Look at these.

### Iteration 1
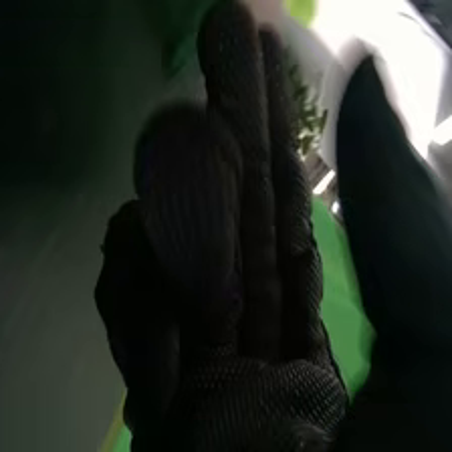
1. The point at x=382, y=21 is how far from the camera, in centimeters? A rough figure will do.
250 cm
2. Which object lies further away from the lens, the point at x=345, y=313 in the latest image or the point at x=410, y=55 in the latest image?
The point at x=410, y=55 in the latest image

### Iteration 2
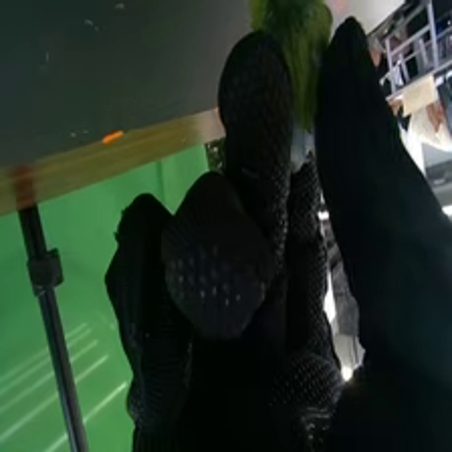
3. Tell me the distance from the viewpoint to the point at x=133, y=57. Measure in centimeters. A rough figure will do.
18 cm
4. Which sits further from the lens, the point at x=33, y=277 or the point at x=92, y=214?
The point at x=92, y=214
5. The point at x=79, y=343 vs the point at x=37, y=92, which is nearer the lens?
The point at x=37, y=92
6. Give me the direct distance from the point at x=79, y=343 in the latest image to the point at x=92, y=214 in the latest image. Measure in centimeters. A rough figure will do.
32 cm
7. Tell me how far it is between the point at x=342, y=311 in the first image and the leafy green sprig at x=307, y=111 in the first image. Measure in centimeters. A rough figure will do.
161 cm
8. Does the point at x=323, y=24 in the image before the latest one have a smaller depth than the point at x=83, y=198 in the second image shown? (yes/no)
No
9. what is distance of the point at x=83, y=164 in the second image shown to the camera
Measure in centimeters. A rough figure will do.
28 cm
